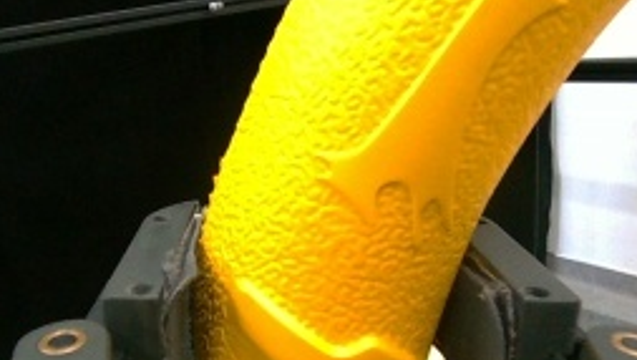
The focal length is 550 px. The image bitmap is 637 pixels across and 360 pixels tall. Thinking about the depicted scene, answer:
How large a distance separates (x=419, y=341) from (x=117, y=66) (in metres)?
1.15

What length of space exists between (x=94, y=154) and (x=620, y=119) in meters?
1.37

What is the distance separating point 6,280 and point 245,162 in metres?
1.20

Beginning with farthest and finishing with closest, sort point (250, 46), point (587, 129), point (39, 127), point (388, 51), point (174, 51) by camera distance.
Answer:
1. point (587, 129)
2. point (250, 46)
3. point (174, 51)
4. point (39, 127)
5. point (388, 51)

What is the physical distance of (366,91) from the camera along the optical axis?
6.8 cm

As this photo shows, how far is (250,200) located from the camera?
0.247ft

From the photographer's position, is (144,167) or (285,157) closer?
(285,157)

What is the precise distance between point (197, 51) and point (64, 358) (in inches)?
47.62

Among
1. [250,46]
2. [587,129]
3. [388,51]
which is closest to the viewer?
[388,51]

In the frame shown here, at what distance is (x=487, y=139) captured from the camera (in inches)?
2.81

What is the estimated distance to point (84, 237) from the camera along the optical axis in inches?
45.14

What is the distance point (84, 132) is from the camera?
110.3 centimetres

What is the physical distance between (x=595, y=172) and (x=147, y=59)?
1293 millimetres

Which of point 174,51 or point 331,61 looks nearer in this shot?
point 331,61

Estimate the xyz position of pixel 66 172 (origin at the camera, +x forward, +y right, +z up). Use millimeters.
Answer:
(1100, -525, 17)

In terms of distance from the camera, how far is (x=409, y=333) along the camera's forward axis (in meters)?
0.08

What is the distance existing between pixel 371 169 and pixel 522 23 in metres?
0.02

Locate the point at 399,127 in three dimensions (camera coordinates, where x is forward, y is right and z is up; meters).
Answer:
(0.068, 0.010, 0.006)

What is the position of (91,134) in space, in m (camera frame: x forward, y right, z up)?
(1.113, -0.474, 0.096)

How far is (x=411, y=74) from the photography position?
0.220 feet

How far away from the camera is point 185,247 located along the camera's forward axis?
0.09 meters

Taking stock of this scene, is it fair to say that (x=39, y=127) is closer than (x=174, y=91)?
Yes

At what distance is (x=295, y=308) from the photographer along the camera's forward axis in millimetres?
74
